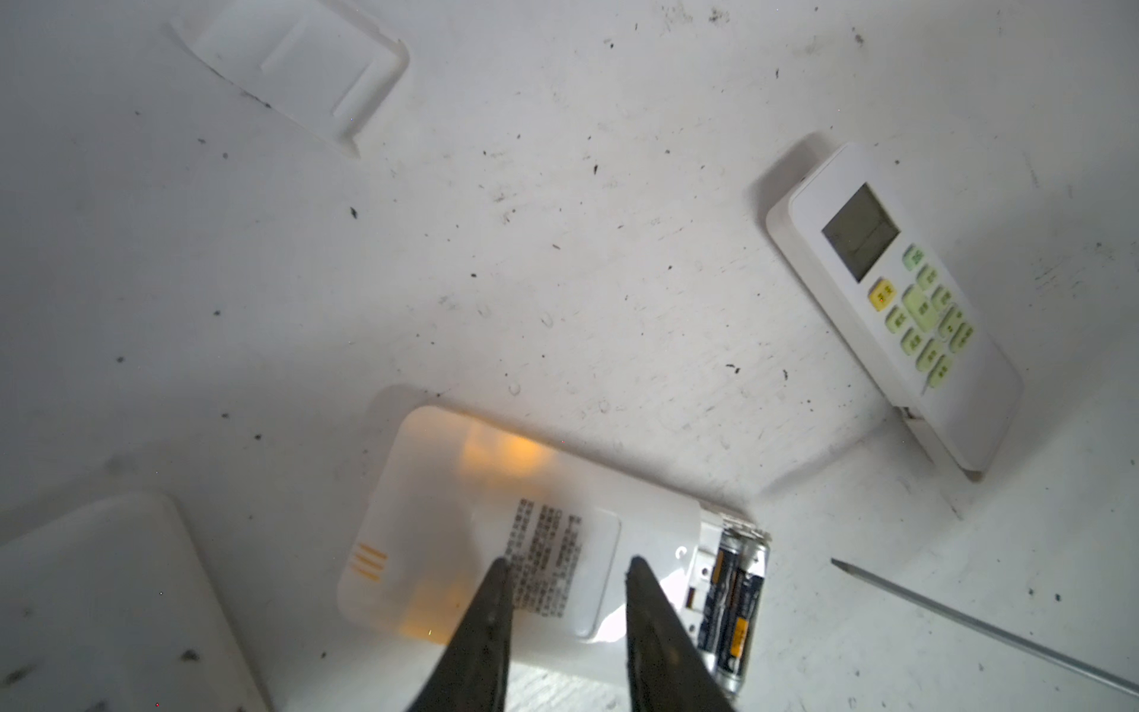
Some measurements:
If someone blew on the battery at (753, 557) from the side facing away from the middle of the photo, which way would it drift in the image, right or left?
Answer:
Left
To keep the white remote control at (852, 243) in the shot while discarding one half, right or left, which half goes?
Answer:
Left
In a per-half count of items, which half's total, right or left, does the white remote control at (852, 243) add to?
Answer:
Right
